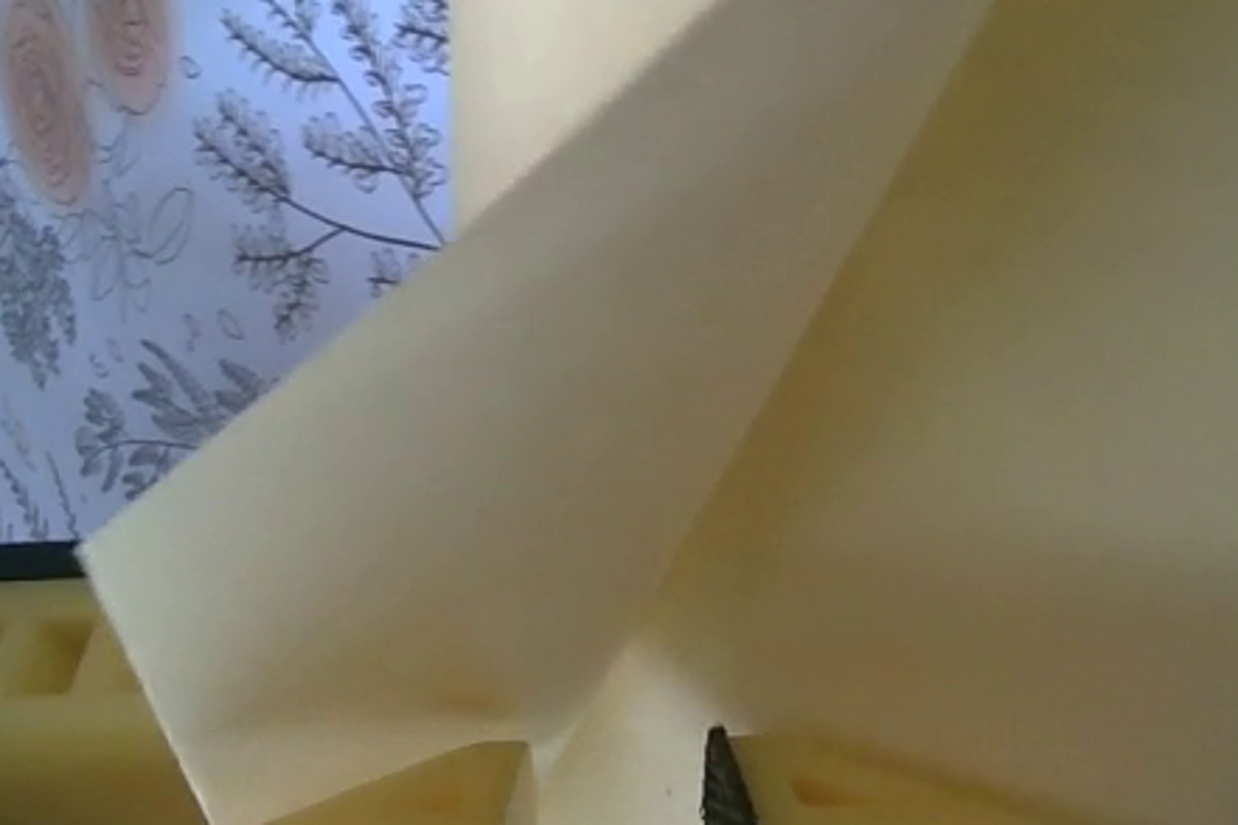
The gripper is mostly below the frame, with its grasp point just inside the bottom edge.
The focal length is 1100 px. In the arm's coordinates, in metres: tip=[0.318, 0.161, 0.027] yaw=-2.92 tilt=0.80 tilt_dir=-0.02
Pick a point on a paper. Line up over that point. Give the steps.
Paper: pixel (402, 568)
Where the gripper would land: (748, 708)
Error right in the image ≈ -0.010 m
Error up in the image ≈ 0.022 m
Image right, in the arm's axes = (cos(yaw), sin(yaw)) = (cos(-2.92), sin(-2.92)) = (-0.976, -0.220)
Image up, in the arm's axes = (-sin(yaw), cos(yaw)) = (0.220, -0.976)
Move = error right × image right + error up × image up = -0.010 × (-0.976, -0.220) + 0.022 × (0.220, -0.976) = (0.015, -0.019) m
New position = tip + move = (0.318, 0.161) + (0.015, -0.019) = (0.333, 0.142) m
Distance to move = √(0.015² + (-0.019)²) = 0.024 m
Lined up before moving (within 0.02 m)? 0.024 ≥ 0.02, so no
